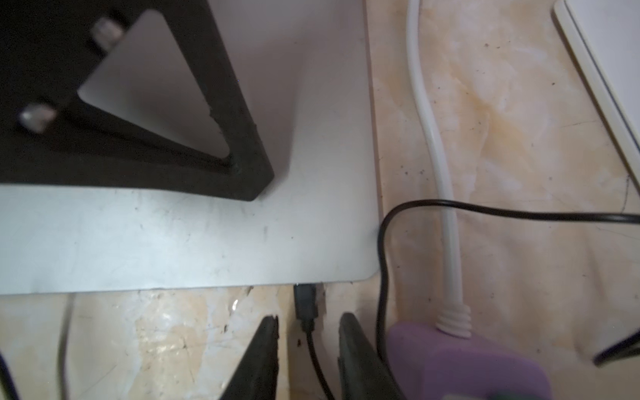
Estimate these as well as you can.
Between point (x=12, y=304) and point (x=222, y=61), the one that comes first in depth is point (x=222, y=61).
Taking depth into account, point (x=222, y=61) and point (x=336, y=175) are 67 mm apart.
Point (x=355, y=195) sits 118 mm from the camera.
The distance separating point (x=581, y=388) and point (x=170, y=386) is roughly 187 mm.
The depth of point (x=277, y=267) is 108 mm.
